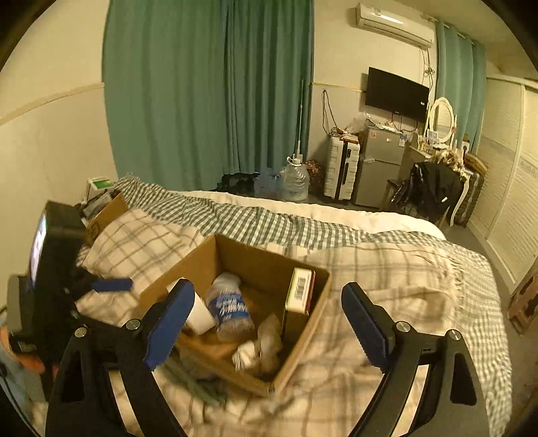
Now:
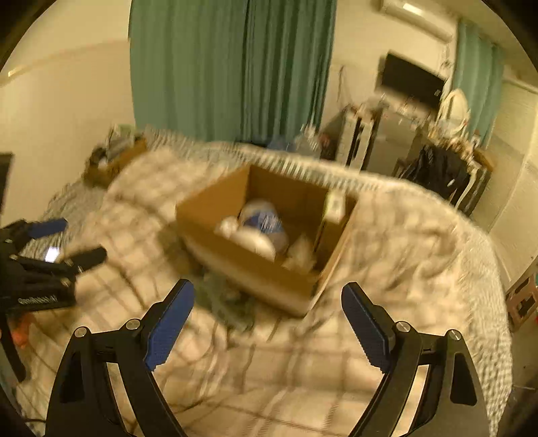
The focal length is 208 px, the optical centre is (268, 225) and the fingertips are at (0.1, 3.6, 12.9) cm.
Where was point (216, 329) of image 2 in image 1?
[192, 405]
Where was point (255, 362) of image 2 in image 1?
out of view
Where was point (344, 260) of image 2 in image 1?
[319, 332]
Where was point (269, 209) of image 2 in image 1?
[234, 290]
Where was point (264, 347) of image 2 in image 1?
[233, 428]
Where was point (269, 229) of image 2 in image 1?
[231, 316]
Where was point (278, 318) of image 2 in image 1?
[249, 397]
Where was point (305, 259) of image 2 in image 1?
[272, 343]
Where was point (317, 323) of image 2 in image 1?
[288, 401]
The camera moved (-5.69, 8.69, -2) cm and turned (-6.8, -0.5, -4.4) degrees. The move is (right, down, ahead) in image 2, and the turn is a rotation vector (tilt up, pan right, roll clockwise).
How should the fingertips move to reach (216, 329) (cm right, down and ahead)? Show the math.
Match in image 1: (192, 405)
Lens distortion: too large to triangulate
Depth by eye ≈ 25.2 cm
Right of the camera ≈ -7.2 cm
Down from the camera ≈ 14.2 cm
Offset = (right, down, depth) − fingertips = (-7.2, 14.2, 25.2) − (0.1, 3.6, 12.9) = (-7.3, 10.6, 12.3) cm
Between the fingers? no
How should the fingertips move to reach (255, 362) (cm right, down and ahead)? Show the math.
Match in image 1: out of view, so can't triangulate
Depth by eye ≈ 20.4 cm
Right of the camera ≈ -1.5 cm
Down from the camera ≈ 16.0 cm
Offset = (right, down, depth) − fingertips = (-1.5, 16.0, 20.4) − (0.1, 3.6, 12.9) = (-1.6, 12.4, 7.5) cm
Between the fingers? no
